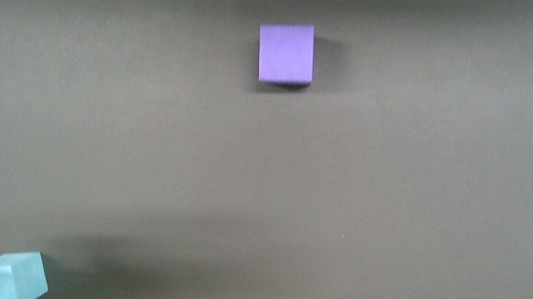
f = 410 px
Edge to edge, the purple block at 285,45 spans 6.1cm.
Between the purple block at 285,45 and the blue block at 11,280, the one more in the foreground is the purple block.
